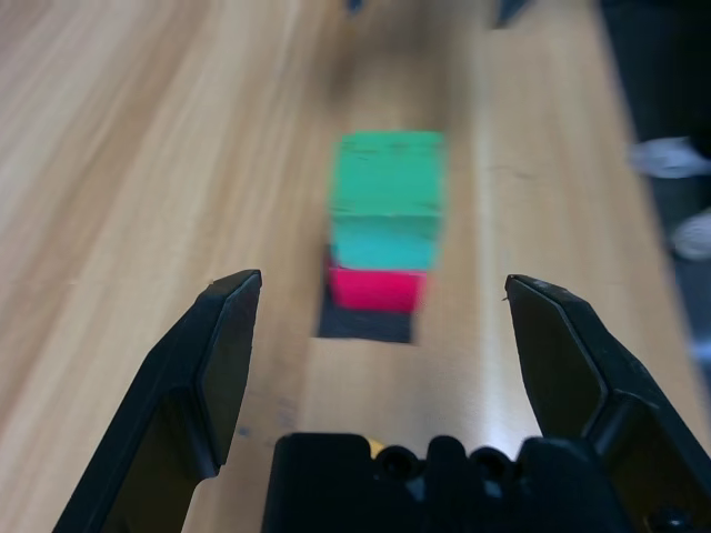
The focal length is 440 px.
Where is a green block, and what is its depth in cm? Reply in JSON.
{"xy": [389, 188], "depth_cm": 15.7}
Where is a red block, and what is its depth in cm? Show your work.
Position in the image: (391, 291)
Edge pixels: (330, 283), (419, 294)
Apparent span = sqrt((419 - 330)^2 + (294 - 283)^2) = 90 px
Actual span: about 4.1 cm
Distance from the camera = focal length * actual span / apparent span = 440 * 4.1 / 90 = 20.0 cm
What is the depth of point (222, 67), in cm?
33.4
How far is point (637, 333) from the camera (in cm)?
19.7
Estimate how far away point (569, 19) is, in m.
0.32
